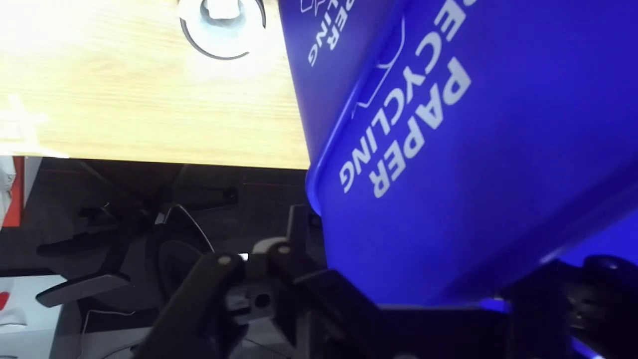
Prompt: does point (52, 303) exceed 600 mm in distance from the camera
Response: yes

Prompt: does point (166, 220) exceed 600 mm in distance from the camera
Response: yes

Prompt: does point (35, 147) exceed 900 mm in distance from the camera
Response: no

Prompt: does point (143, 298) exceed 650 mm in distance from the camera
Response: yes

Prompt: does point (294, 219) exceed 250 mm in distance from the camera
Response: no

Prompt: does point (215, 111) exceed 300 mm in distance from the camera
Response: yes

